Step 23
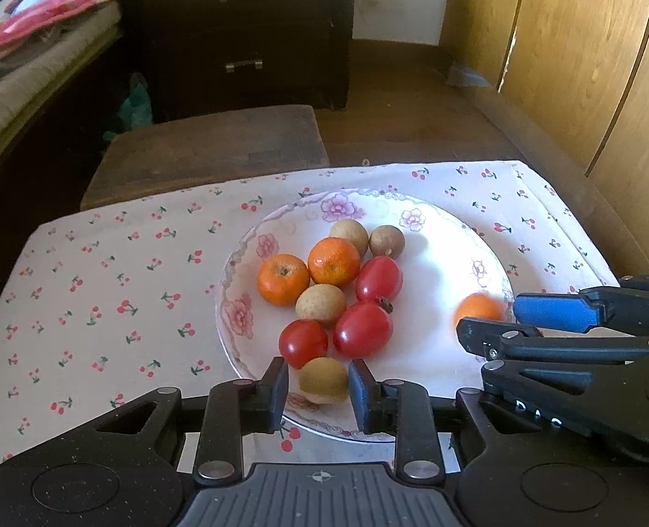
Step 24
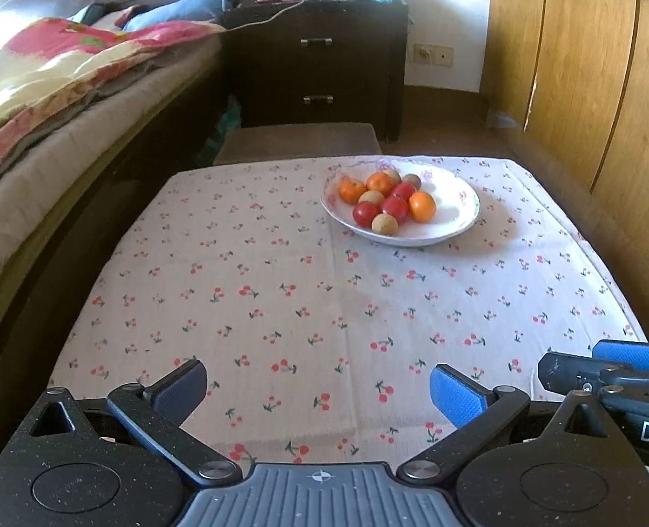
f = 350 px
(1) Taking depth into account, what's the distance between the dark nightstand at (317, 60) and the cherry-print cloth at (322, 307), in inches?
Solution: It's about 36.5 in.
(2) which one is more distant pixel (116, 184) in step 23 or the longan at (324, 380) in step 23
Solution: Pixel (116, 184) in step 23 lies farther out.
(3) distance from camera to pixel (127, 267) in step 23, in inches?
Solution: Pixel (127, 267) in step 23 sits about 10.0 in away.
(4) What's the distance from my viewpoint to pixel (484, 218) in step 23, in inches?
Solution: Its depth is about 11.5 in.
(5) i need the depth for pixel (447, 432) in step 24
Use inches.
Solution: It's 8.3 in away.
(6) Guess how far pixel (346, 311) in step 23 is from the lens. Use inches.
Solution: Maybe 7.7 in.
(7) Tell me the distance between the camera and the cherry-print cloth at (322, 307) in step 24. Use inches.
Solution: The depth is 11.9 in.
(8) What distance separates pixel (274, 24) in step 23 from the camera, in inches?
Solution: 27.5 in.
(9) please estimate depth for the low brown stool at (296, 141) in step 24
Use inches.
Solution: Close to 23.0 in.
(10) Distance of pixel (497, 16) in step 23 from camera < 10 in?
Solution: no
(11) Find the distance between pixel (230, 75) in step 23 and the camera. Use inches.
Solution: Close to 30.6 in.
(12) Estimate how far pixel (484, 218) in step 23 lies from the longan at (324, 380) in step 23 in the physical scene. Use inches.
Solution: About 8.9 in, straight-line.
